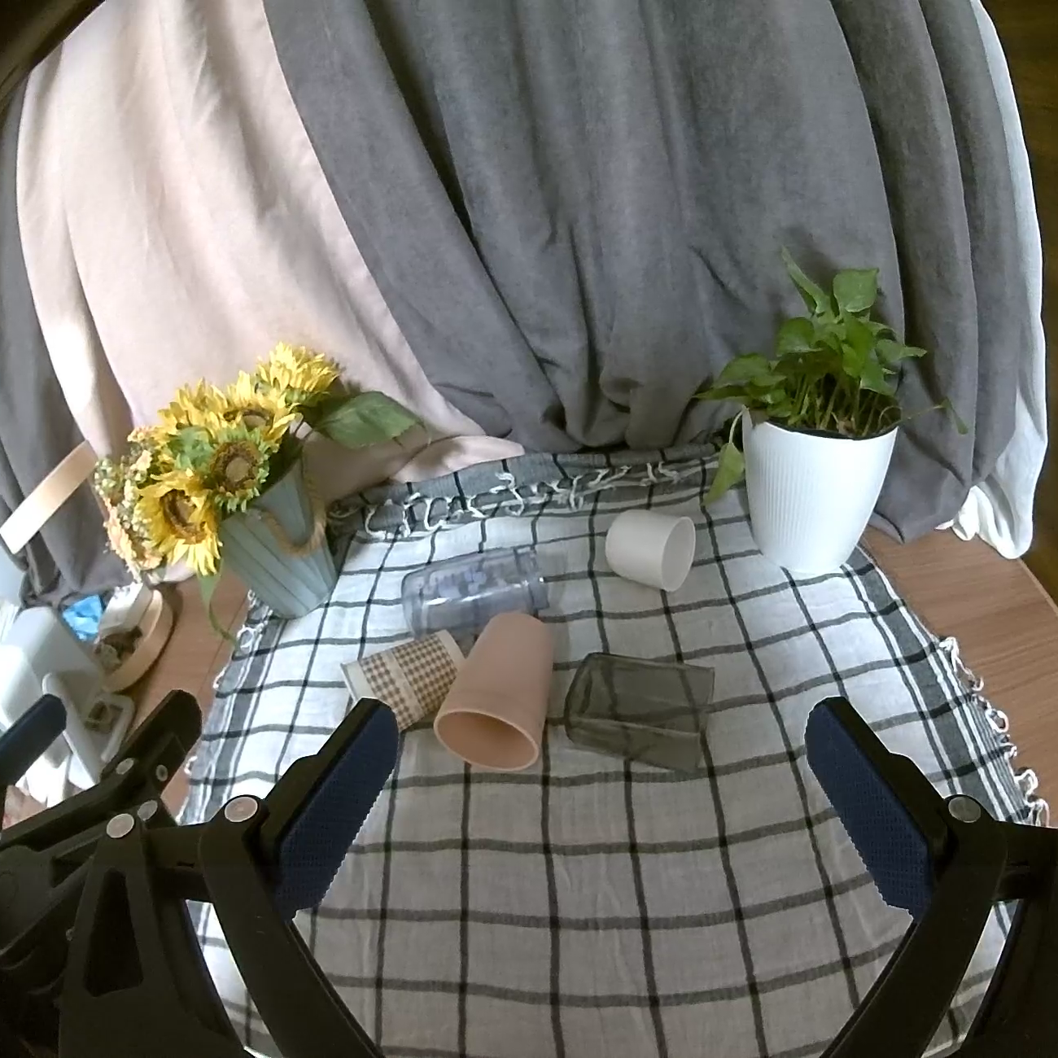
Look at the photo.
[request] To switch this shot from landscape to portrait, suppose you rotate it a quarter turn to the right, clockwise. Would the sunflower vase then sit above or below the white cup seen at 653,548?
[reply] above
[request] If the checked paper cup seen at 403,680 got shoved away from the white cup seen at 653,548, would it move to the right from the camera's view?
[reply] no
[request] Would moving the pink cup seen at 500,692 leftward in the camera view bring it horizontally closer to the sunflower vase?
[reply] yes
